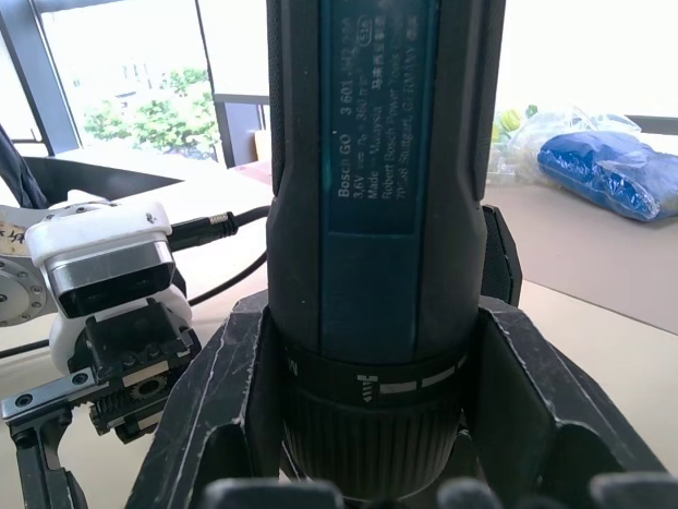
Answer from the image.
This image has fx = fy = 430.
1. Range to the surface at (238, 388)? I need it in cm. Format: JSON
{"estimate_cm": 6.1}
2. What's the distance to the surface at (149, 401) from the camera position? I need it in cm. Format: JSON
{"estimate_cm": 16.6}
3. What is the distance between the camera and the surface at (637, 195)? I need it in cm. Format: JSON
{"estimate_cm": 41.7}
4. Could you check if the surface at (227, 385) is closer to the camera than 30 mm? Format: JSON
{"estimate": false}
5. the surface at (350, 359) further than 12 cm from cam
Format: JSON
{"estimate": false}
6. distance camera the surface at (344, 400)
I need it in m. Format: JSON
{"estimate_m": 0.072}
